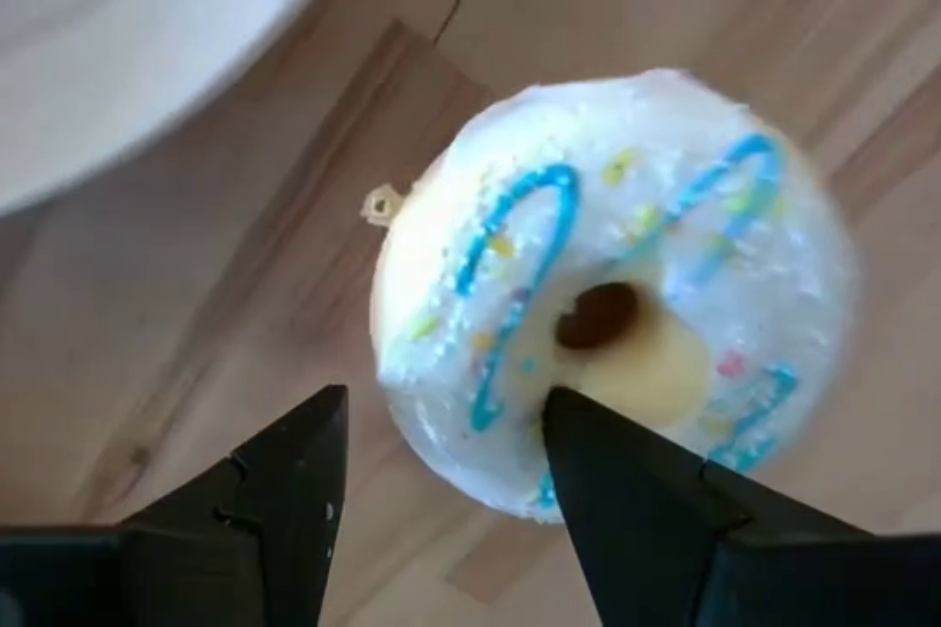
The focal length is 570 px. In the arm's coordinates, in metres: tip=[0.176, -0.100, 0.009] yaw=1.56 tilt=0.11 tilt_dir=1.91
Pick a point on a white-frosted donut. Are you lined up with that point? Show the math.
White-frosted donut: at (621, 286)
Where the gripper would land: (457, 418)
Gap right in the picture: about 0.028 m
Gap up in the picture: about 0.026 m
Picture right, in the arm's axes = (cos(yaw), sin(yaw)) = (cos(1.56), sin(1.56)) = (0.011, 1.000)
Picture up, in the arm's axes = (-sin(yaw), cos(yaw)) = (-1.000, 0.011)
Move = gap right * picture right + gap up * picture up = 0.028 * (0.011, 1.000) + 0.026 * (-1.000, 0.011) = (-0.026, 0.028) m
Goal = tip + move = (0.176, -0.100) + (-0.026, 0.028) = (0.150, -0.072) m
Length of the move = sqrt((-0.026)^2 + 0.028^2) = 0.038 m
Lined up (within 0.02 m)? 0.038 >= 0.02, so no
